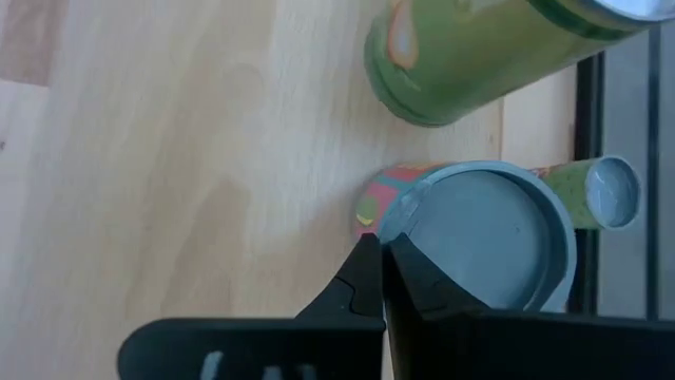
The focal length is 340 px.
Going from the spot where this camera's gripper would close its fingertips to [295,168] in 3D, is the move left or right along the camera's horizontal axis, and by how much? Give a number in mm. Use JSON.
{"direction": "left", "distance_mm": 32}

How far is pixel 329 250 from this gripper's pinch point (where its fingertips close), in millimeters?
51

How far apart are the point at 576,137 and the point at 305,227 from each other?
37.3 cm

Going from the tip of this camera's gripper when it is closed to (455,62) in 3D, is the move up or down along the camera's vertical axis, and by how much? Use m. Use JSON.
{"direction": "up", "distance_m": 0.063}

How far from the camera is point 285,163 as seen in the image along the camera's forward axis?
154 millimetres

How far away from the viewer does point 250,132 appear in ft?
0.50

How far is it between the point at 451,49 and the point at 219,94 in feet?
0.32

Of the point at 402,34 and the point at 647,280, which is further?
the point at 647,280

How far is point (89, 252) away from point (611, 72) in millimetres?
516

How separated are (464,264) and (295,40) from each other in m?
0.12

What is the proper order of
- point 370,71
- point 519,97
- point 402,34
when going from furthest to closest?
point 519,97
point 370,71
point 402,34

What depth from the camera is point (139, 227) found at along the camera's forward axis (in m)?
0.14

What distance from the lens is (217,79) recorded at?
0.15 m

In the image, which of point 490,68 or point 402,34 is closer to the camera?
point 490,68

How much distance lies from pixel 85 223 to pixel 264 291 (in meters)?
0.07

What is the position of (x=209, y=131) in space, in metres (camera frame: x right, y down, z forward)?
(-0.058, -0.027, 0.147)

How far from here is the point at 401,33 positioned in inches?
5.10

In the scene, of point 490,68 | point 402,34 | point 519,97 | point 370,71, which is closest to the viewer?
point 490,68

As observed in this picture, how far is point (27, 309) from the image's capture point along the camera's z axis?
127 millimetres

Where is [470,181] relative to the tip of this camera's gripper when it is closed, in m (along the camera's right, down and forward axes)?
(0.035, -0.023, 0.014)

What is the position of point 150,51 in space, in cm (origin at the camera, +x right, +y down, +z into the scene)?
(-8.1, -6.0, 14.2)

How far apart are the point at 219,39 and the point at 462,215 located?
0.13m

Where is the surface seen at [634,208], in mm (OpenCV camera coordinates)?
(250, 13, 293)

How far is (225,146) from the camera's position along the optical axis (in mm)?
148

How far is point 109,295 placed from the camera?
5.26 inches

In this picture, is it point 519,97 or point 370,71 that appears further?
point 519,97

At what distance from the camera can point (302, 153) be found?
0.513ft
